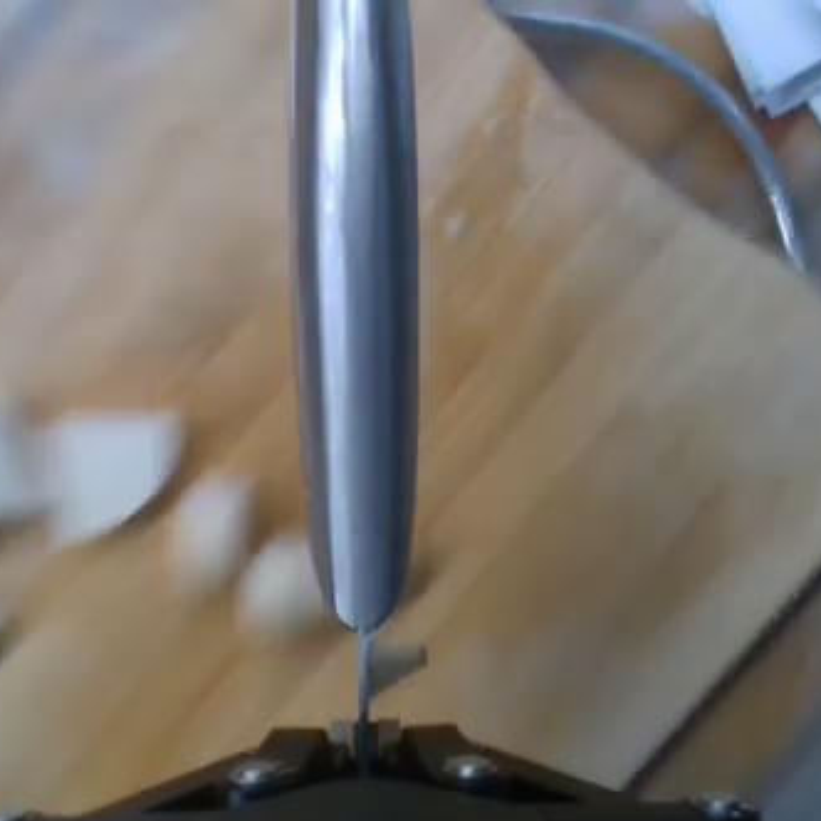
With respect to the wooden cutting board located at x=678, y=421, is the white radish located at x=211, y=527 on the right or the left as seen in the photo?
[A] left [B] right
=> A
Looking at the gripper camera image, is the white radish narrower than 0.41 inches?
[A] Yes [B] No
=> B
